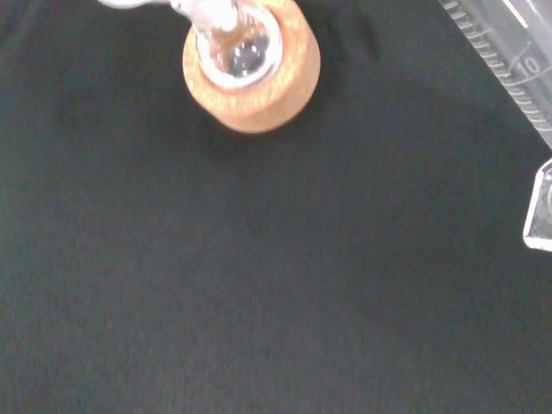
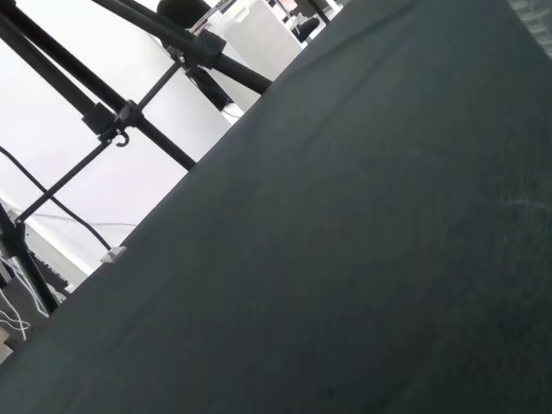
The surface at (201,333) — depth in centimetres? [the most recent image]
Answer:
As far as I can tell, the surface at (201,333) is 30.6 cm from the camera.
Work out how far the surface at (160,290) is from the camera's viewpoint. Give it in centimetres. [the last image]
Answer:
Relative to the camera, the surface at (160,290) sits at a depth of 41.0 cm.
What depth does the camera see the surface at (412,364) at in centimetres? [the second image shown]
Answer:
The estimated depth of the surface at (412,364) from the camera is 17.8 cm.
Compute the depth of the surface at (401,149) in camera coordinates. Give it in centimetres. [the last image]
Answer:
As far as I can tell, the surface at (401,149) is 30.5 cm from the camera.
